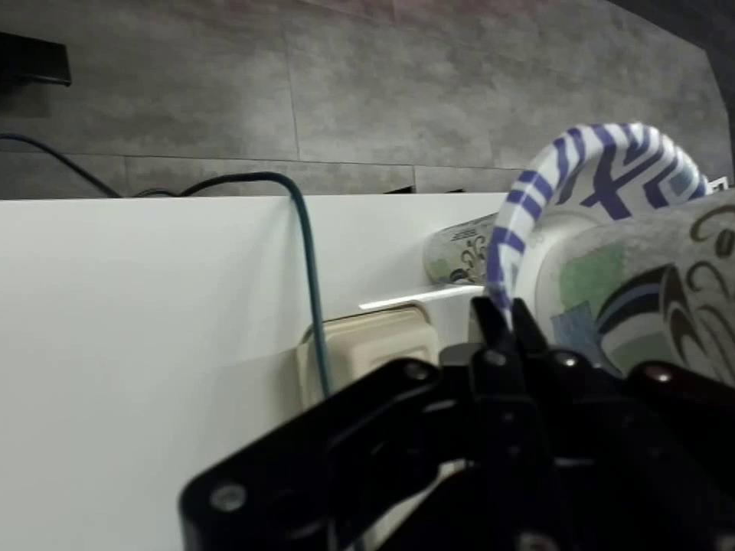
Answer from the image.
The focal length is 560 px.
I need the actual distance from the spot at 163,492 to the spot at 4,249, not the on-screen one. No need to be exact.
0.20 meters
Check if the spot near 522,207 is closer to camera than the spot at 4,249. Write 1 for yes and 0 for no.
1
Is it the spot at 465,204 or the spot at 257,119 that's farther from the camera?
The spot at 257,119
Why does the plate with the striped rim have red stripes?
The stripes on its rim are actually blue-purple, not red.
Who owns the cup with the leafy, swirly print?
The photo can't show who owns the cup, so I can't tell.
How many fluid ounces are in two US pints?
Two US pints are 32 US fluid ounces.
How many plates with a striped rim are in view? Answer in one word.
One
At what distance from the camera does the spot at 163,492 appear? No need to be exact.
0.41 meters
